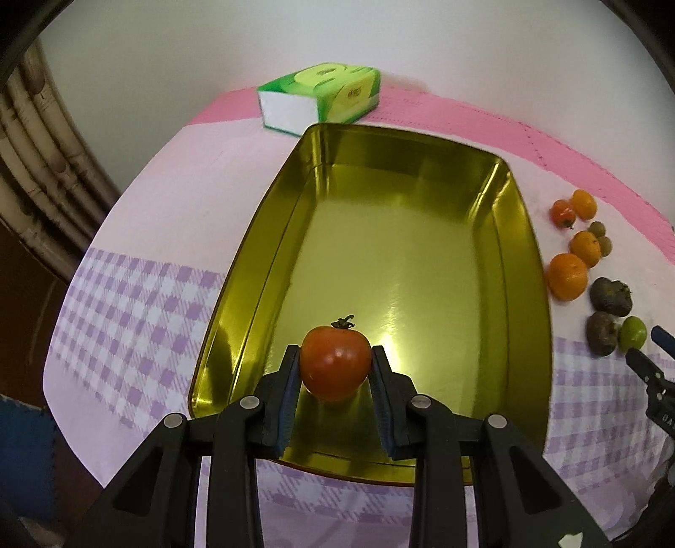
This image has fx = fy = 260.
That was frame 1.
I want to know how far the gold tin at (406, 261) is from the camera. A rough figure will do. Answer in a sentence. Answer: The depth is 18 cm.
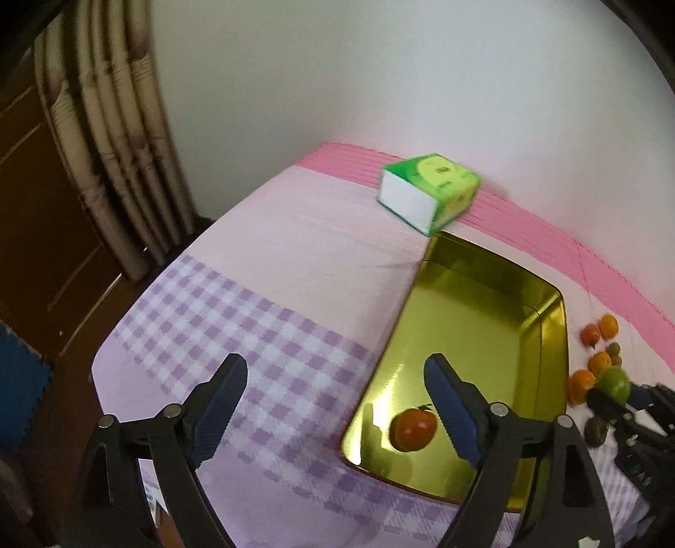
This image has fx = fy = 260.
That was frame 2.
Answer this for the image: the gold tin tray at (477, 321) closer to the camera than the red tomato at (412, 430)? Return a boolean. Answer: false
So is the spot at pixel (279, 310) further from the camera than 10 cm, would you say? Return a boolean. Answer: true
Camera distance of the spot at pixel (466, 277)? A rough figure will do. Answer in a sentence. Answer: Its depth is about 28 cm.
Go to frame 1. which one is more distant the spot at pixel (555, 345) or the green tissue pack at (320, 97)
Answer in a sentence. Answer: The green tissue pack at (320, 97) is the more distant one.
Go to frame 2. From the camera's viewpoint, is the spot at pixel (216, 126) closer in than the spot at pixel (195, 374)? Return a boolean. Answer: false
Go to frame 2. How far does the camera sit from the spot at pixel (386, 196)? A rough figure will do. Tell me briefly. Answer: Somewhere near 34 cm.
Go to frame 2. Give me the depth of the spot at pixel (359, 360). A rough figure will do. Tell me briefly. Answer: Depth: 22 cm.
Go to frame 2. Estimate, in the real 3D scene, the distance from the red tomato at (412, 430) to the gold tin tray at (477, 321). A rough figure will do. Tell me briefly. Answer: Roughly 14 cm.
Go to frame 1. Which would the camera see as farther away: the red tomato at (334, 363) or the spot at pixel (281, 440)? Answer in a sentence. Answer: The red tomato at (334, 363) is deeper.
